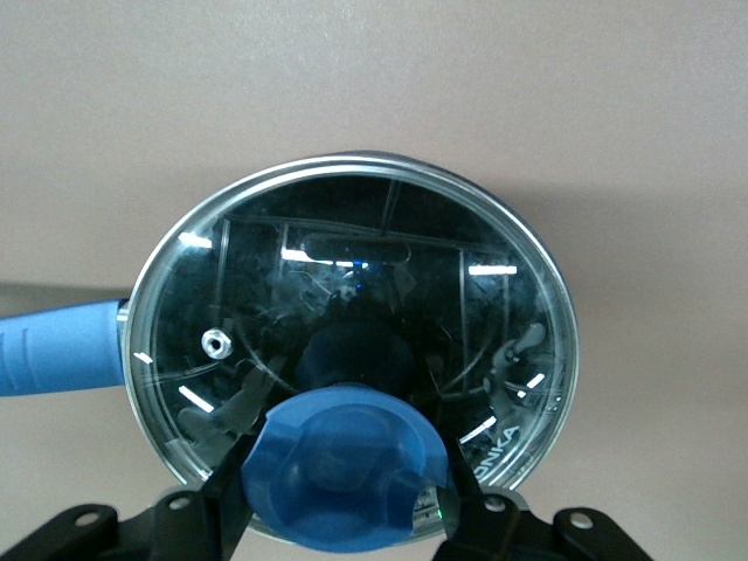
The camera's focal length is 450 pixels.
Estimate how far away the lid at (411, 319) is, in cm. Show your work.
True size: about 16.3 cm
Edges: (128, 314), (575, 323)
Size in the image = sqrt((575 - 128)^2 + (323 - 314)^2) = 447 px
Depth = focal length * true size / size in the image = 450 * 16.3 / 447 = 16.4 cm
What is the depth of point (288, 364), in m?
0.168
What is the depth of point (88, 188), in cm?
23.5
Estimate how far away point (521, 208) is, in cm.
24.2
